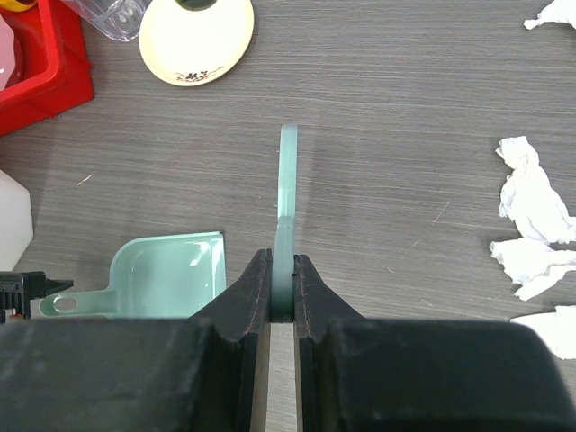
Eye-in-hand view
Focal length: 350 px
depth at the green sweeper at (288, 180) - 187 mm
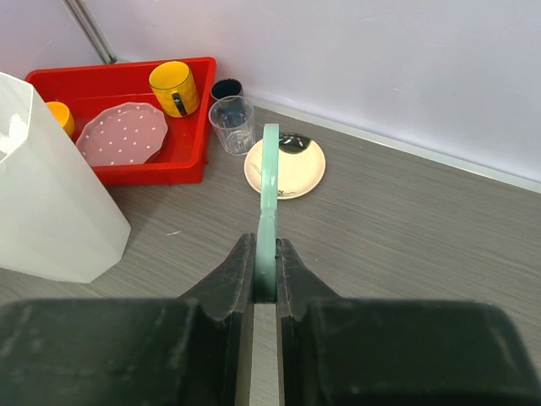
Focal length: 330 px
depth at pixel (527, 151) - 542 mm
